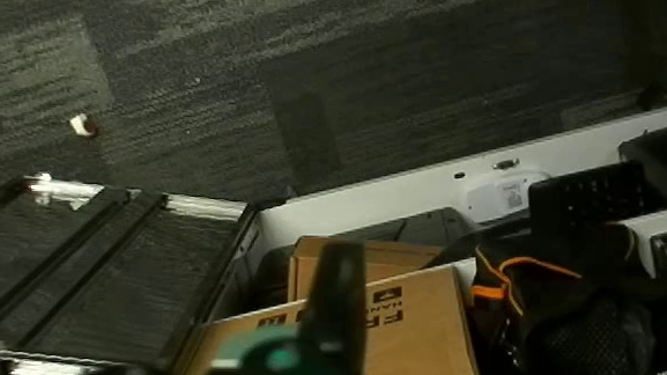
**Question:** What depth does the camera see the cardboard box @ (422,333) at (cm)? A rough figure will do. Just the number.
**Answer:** 90

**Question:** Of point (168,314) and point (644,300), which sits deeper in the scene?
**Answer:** point (168,314)

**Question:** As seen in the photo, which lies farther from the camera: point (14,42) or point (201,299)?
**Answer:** point (14,42)

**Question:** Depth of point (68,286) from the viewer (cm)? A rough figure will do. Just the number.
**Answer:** 111

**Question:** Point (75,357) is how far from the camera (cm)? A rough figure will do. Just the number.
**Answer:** 93

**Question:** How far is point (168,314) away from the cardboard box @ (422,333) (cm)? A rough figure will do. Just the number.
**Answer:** 33

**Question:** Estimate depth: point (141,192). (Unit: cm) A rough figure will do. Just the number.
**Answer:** 159

